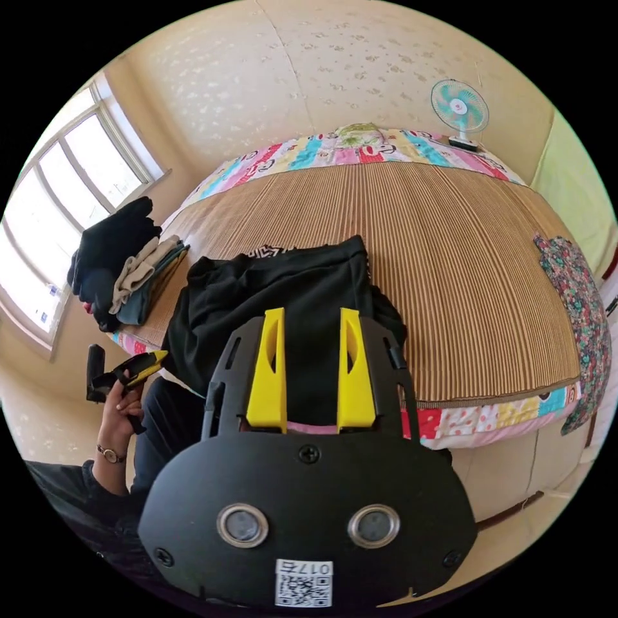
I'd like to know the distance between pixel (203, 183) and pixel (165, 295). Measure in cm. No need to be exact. 126 cm
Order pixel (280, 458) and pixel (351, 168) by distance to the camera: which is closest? pixel (280, 458)
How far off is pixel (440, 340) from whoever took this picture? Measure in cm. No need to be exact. 24 cm
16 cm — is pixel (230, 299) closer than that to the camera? no
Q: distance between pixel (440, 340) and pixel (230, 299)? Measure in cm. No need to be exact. 40 cm
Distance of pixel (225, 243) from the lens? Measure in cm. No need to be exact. 53 cm
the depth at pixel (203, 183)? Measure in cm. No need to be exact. 112 cm
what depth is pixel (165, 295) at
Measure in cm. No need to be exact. 51 cm
